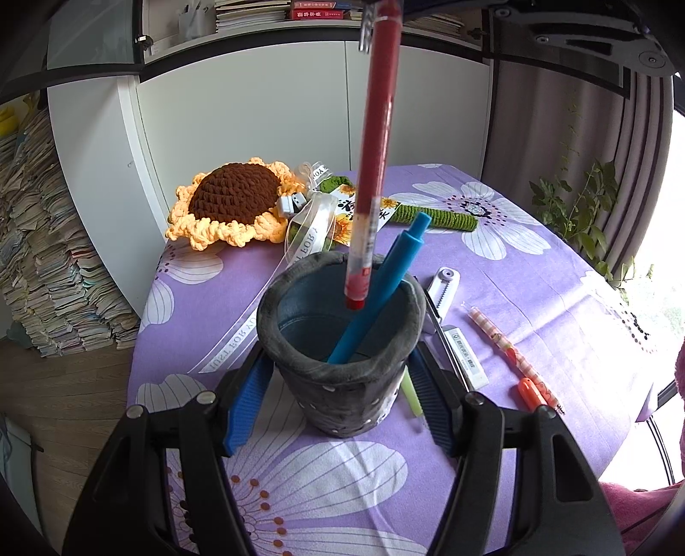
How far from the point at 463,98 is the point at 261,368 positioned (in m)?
0.910

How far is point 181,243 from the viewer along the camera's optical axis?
0.328 metres

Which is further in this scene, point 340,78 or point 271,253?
point 340,78

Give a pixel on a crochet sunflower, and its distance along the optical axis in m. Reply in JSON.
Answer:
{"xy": [235, 200], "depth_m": 0.282}

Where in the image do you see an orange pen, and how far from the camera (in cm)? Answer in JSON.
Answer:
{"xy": [531, 391], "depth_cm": 14.8}

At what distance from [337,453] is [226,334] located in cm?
13.9

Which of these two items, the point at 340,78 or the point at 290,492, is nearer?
the point at 290,492

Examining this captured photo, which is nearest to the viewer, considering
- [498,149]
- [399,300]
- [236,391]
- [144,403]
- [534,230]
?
[236,391]

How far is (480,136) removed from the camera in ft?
2.427

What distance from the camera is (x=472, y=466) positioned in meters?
0.047

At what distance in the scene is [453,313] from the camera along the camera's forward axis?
8.81 inches

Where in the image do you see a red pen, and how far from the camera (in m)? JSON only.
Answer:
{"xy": [374, 149], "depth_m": 0.074}

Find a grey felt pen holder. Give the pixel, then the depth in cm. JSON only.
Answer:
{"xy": [342, 397], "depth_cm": 9.4}

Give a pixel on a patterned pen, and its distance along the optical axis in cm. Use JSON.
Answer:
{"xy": [505, 347], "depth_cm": 18.6}

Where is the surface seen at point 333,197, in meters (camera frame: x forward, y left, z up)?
(0.281, 0.012, 0.090)

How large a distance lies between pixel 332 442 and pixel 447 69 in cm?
89.2

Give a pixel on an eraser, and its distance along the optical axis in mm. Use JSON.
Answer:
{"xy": [464, 357], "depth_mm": 179}

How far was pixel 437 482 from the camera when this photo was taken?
0.398 ft

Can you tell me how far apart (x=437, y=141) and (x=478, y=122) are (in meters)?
0.195

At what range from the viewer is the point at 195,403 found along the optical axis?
0.225ft

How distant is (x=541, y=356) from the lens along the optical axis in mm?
179

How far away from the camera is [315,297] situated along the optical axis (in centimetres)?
13.4

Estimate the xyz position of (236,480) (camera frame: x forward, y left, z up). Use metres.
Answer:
(0.123, 0.070, -0.130)
